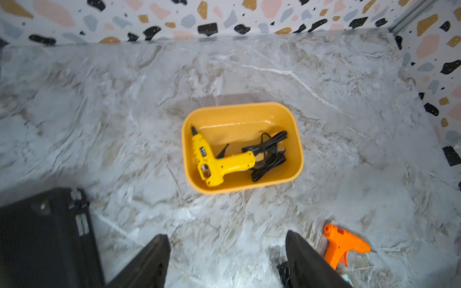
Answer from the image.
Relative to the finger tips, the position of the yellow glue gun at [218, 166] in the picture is higher.
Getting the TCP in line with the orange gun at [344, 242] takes 25.7 cm to the right and 24.1 cm down.
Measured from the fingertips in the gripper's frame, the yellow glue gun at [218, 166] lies 1.8 cm to the left, 8.5 cm down and 21.0 cm forward.
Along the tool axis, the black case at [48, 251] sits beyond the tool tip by 9.4 cm.
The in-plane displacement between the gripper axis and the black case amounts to 27.7 cm to the left and 15.5 cm down.
